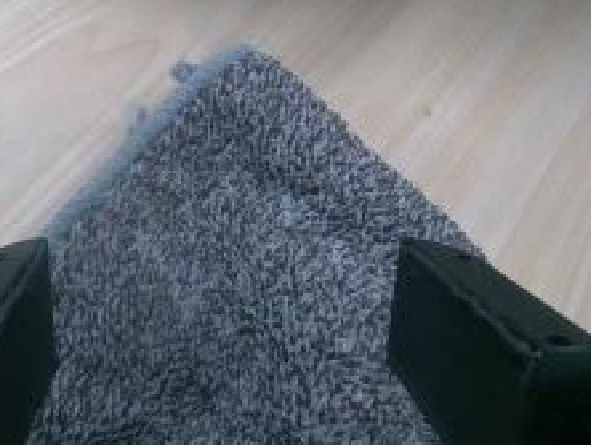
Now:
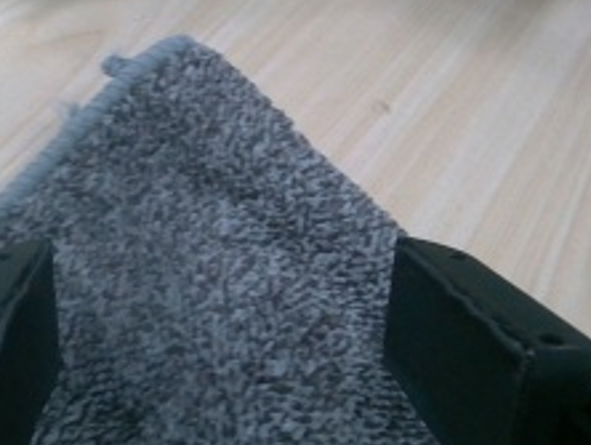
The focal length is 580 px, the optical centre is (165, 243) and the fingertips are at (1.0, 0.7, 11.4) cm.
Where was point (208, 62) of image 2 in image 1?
[269, 68]
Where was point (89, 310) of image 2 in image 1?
[165, 294]
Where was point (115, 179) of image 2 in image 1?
[185, 175]
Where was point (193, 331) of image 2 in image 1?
[264, 313]
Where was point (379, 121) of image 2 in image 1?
[420, 125]
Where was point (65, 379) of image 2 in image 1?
[143, 358]
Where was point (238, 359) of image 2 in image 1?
[308, 337]
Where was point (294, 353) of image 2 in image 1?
[360, 332]
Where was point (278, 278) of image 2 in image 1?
[340, 265]
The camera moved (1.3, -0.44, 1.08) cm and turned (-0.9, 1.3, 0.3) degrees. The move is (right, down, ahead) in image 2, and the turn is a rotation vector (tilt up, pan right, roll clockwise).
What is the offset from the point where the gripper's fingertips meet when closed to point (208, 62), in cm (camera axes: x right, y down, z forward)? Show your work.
In image 1: (269, 68)
Lens distortion: small
Without the rotation = (269, 68) rotated by (0.9, -1.3, -0.3) degrees = (255, 58)
Disparity in x = 255 - 208 = 47 px
Pixels from centre = 255 - 165 = 90 px
Depth = (focal length · move right - pixels from centre · move ahead) / disparity = (580 · 1.3 - 90 · 1.08) / 47 = (754 - 97.2) / 47 = 656.8 / 47 = 14.0 cm
Right of the camera = (x - centre x) · depth / focal length = (208 - 165) · 14.0 / 580 = 1.0 cm
Down from the camera = (y - centre y) · depth / focal length = (62 - 243) · 14.0 / 580 = -4.4 cm
From the fingertips = (right, down, depth) - fingertips = (1.0, -4.4, 14.0) - (1.0, 0.7, 11.4) = (0.0, -5.1, 2.6) cm
Between the fingers? no
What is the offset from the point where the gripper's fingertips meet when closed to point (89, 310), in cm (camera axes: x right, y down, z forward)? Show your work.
In image 1: (165, 294)
Lens distortion: small
Without the rotation = (165, 294) rotated by (0.9, -1.3, -0.3) degrees = (152, 285)
Disparity in x = 152 - 89 = 63 px
Pixels from centre = 152 - 165 = -13 px
Depth = (focal length · move right - pixels from centre · move ahead) / disparity = (580 · 1.3 - (-13) · 1.08) / 63 = (754 - (-14.04)) / 63 = 768.04 / 63 = 12.2 cm
Right of the camera = (x - centre x) · depth / focal length = (89 - 165) · 12.2 / 580 = -1.6 cm
Down from the camera = (y - centre y) · depth / focal length = (310 - 243) · 12.2 / 580 = 1.4 cm
From the fingertips = (right, down, depth) - fingertips = (-1.6, 1.4, 12.2) - (1.0, 0.7, 11.4) = (-2.6, 0.7, 0.8) cm
Between the fingers? maybe
